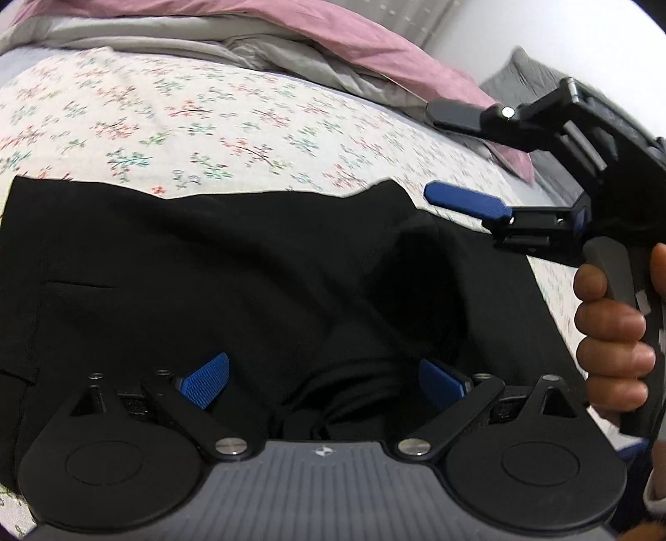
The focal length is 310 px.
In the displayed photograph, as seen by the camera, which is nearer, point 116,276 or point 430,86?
point 116,276

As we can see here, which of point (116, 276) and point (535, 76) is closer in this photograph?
point (116, 276)

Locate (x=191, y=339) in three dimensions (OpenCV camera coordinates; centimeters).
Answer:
(-6.7, 2.8, 14.1)

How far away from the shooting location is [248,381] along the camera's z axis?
0.470 ft

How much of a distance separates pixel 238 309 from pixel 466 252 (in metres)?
0.266

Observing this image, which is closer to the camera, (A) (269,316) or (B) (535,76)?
(A) (269,316)

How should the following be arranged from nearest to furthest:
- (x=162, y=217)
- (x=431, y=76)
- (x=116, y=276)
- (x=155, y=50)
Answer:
(x=116, y=276)
(x=162, y=217)
(x=155, y=50)
(x=431, y=76)

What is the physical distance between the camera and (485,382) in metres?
0.086

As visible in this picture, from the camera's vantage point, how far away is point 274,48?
0.491 m

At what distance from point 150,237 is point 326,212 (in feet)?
0.448

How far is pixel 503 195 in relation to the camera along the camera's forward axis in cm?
65.0

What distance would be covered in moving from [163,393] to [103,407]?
21mm

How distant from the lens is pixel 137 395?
8.0 centimetres

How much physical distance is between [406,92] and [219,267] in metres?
0.718

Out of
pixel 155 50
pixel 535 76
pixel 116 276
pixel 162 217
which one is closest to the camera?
pixel 116 276

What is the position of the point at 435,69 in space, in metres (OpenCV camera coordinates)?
(0.303, -0.587, 0.663)

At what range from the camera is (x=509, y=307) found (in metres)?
0.299

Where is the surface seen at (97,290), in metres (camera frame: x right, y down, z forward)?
(-0.119, 0.004, 0.128)

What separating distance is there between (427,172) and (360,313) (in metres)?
0.370

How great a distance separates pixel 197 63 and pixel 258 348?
0.531m

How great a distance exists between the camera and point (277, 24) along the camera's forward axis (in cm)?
45.5

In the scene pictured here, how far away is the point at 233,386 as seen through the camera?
137mm

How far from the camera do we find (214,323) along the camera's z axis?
0.500ft
